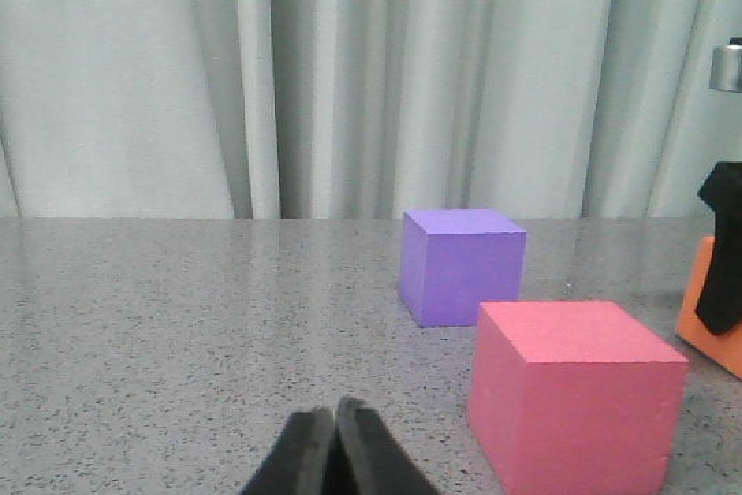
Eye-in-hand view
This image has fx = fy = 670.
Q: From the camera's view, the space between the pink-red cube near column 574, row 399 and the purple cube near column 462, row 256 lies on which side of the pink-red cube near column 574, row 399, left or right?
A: Left.
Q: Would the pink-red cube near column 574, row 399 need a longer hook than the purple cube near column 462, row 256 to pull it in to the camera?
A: No.
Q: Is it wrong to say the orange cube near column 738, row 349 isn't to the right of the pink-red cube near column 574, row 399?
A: Yes.
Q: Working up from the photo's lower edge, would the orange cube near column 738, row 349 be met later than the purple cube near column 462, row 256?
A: No.
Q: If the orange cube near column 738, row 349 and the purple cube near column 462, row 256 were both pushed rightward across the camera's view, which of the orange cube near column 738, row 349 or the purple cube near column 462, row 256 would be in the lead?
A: The orange cube.
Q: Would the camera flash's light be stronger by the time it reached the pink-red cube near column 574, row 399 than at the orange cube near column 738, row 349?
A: Yes.
